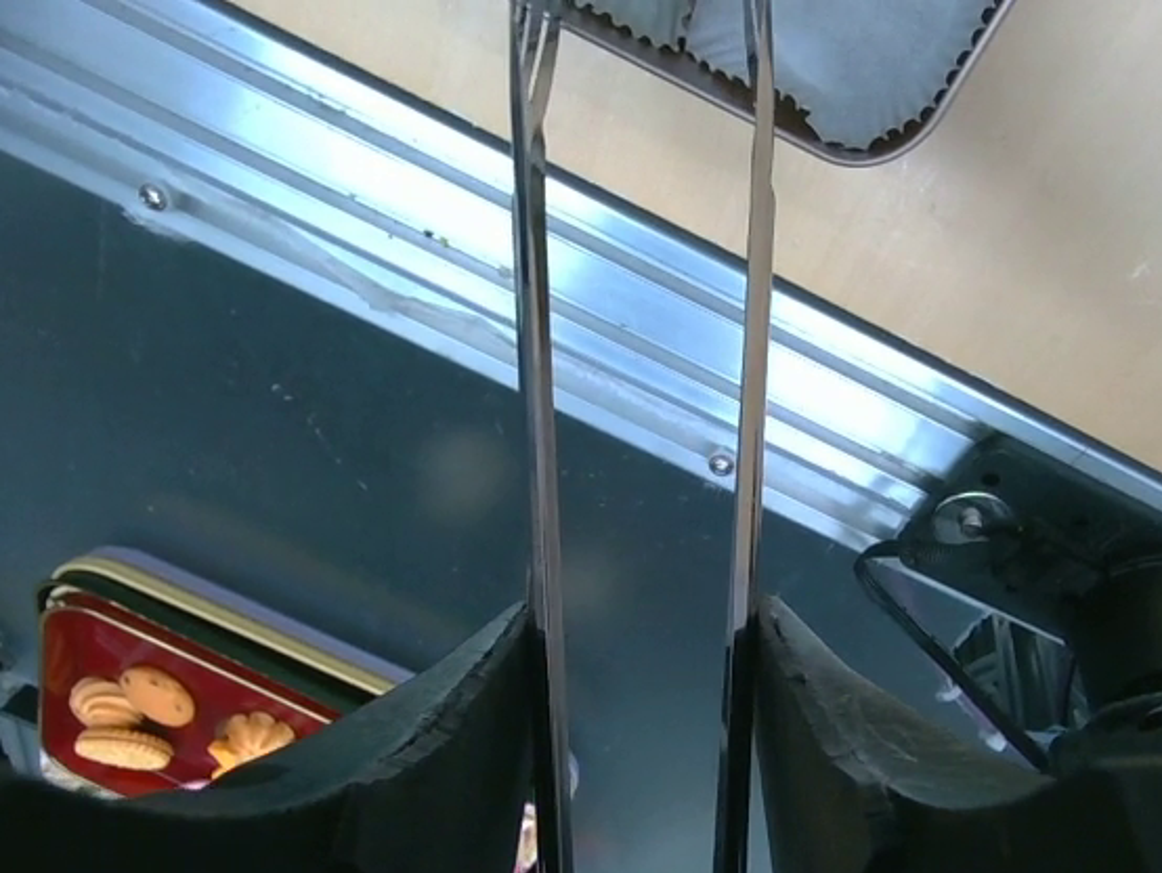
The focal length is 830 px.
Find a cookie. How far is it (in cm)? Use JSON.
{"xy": [156, 693], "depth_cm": 45.8}
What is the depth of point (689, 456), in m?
0.341
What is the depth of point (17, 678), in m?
0.559
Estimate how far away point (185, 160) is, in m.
0.303
